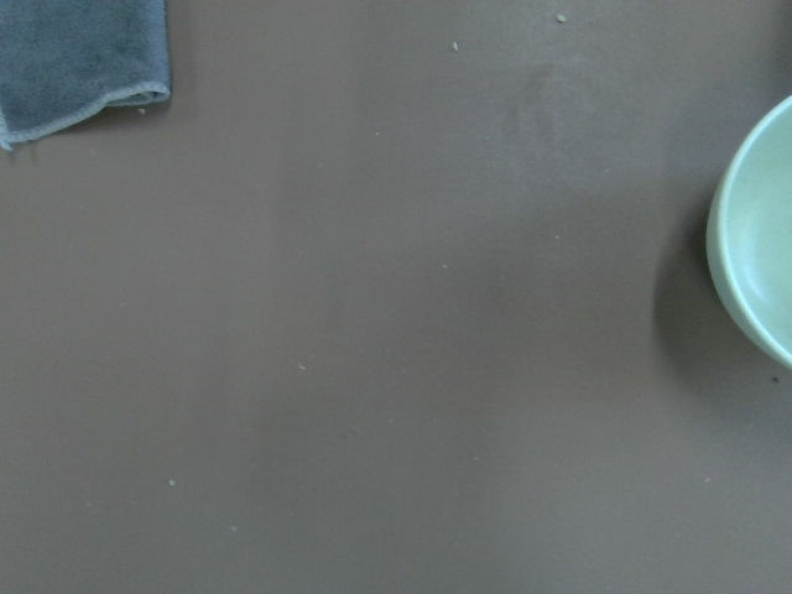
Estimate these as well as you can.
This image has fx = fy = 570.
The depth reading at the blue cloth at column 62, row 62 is 33 cm.
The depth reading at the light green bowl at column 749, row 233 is 27 cm.
